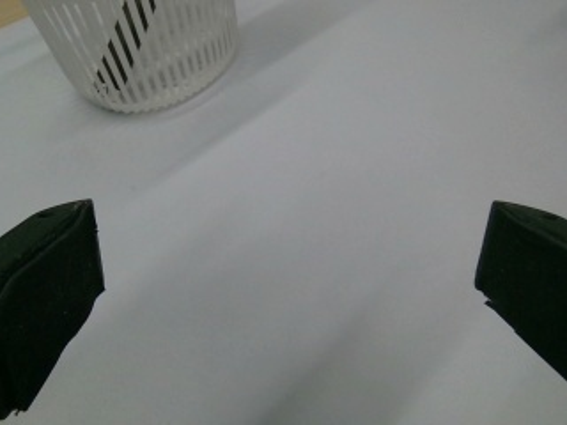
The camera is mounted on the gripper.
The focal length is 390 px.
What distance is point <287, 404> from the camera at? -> About 16.0 centimeters
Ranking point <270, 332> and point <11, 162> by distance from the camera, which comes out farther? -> Point <11, 162>
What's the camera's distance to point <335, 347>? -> About 17.3 centimeters
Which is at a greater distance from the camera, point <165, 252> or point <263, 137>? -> Point <263, 137>
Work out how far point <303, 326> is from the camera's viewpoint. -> About 17.8 centimeters
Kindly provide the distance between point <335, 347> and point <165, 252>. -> About 9.6 centimeters
